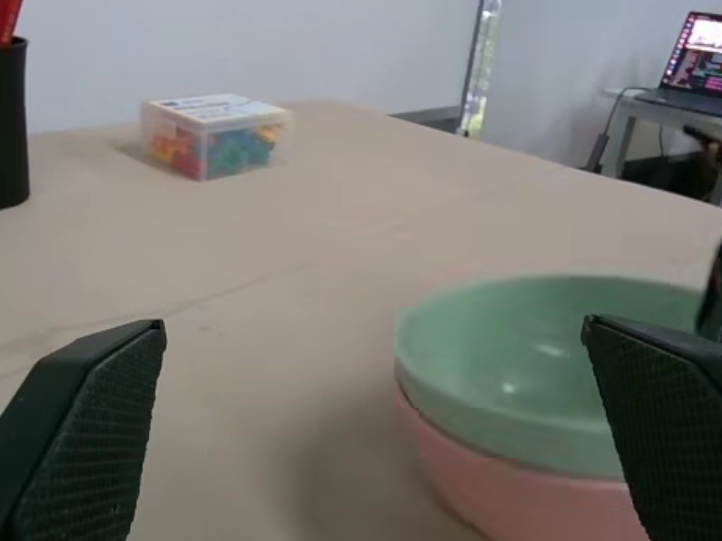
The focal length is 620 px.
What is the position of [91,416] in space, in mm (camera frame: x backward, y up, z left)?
(-70, -17, 31)

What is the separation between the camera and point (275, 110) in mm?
614

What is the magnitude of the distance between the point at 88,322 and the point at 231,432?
12.3 cm

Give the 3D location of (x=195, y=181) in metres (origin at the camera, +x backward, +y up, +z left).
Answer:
(-0.570, 0.082, 0.152)

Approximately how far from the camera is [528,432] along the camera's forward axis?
175 mm

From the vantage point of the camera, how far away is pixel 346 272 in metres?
0.42

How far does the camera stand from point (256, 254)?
43.6cm

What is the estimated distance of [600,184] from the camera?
2.304 ft

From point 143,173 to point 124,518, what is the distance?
0.54m

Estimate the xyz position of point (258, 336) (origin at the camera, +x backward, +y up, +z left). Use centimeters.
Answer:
(-34.0, -3.6, 5.6)

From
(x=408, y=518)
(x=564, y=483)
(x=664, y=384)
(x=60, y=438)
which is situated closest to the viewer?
(x=60, y=438)

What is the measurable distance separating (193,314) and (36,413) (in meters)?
0.29

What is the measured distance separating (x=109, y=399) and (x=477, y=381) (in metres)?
0.21

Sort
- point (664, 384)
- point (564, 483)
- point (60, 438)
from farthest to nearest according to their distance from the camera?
point (564, 483) → point (664, 384) → point (60, 438)

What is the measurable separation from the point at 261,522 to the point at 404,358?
82 millimetres

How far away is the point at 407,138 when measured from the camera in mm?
788

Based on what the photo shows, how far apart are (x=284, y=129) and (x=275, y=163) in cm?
3.6

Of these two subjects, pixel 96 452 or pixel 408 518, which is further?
pixel 408 518

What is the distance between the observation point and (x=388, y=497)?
0.24 meters

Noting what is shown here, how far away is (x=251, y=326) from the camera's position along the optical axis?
0.35 metres

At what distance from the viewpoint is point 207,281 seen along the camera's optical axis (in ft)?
1.28

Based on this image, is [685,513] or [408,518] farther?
[408,518]

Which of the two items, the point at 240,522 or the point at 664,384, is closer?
the point at 664,384
